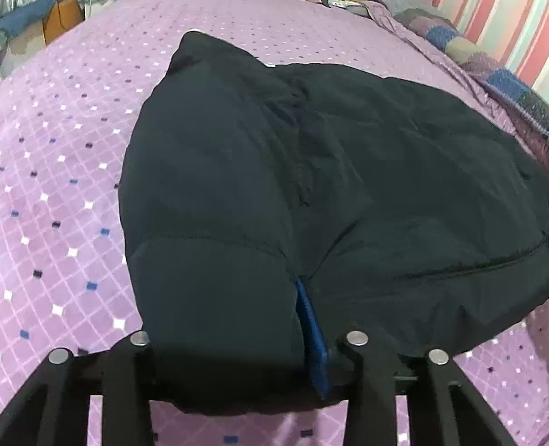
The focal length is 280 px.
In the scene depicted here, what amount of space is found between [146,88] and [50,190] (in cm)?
19.6

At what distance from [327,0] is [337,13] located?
27.4cm

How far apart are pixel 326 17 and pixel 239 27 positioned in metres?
0.57

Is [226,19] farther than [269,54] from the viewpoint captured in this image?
Yes

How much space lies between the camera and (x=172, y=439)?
0.12 metres

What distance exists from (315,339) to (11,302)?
0.21 meters

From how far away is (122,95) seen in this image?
0.30 meters

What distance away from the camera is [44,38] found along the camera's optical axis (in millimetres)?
992

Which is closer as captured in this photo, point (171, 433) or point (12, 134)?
point (171, 433)

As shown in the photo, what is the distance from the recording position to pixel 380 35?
956 mm

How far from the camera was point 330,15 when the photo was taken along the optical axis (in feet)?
3.18

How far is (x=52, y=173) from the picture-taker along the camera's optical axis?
206 mm

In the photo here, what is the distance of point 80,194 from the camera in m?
0.20

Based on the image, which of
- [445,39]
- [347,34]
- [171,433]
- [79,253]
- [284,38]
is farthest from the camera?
[445,39]

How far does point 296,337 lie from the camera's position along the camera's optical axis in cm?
8.0

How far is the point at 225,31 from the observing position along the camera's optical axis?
52.2 centimetres

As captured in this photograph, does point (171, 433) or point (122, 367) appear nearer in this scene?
point (122, 367)

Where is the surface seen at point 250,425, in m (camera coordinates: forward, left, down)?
(0.141, 0.011, 0.125)

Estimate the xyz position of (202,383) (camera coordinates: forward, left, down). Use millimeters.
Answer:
(69, 19, 46)

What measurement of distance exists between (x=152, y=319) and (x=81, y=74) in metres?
0.44

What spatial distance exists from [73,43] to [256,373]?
66.7 centimetres

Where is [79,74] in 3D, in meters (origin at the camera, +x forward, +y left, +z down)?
(0.314, 0.295, -0.232)

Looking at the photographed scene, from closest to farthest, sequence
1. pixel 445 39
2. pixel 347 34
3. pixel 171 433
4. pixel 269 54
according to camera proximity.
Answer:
pixel 171 433 → pixel 269 54 → pixel 347 34 → pixel 445 39
